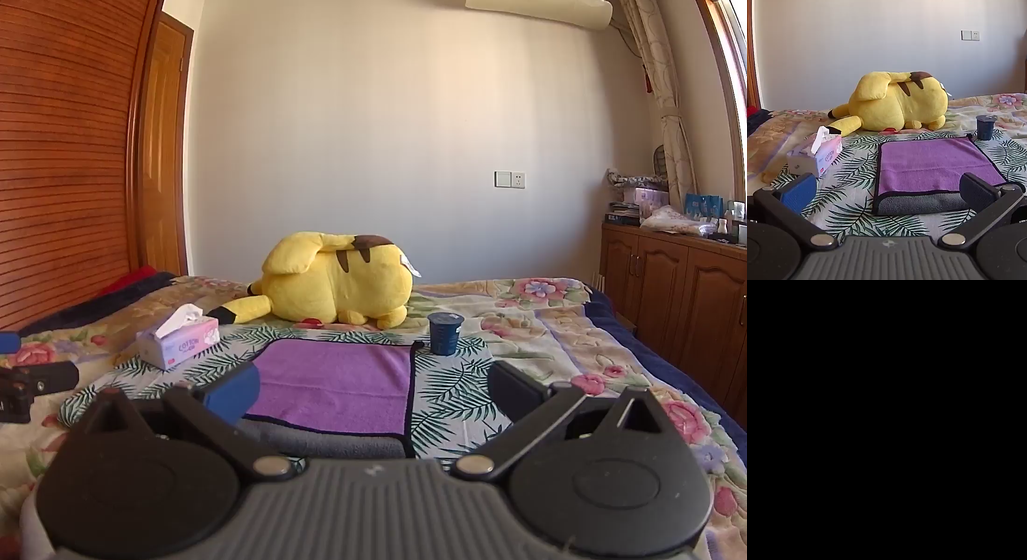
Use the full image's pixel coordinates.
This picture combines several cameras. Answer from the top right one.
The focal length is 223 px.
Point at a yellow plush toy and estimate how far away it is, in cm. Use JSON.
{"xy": [896, 102], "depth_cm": 80.7}
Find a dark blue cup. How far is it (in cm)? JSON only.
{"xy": [985, 126], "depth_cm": 63.0}
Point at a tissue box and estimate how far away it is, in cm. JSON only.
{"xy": [817, 155], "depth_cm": 47.3}
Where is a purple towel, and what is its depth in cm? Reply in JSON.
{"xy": [932, 165], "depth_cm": 50.7}
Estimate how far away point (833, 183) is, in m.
0.463
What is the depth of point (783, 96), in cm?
181.3
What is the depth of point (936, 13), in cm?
163.2
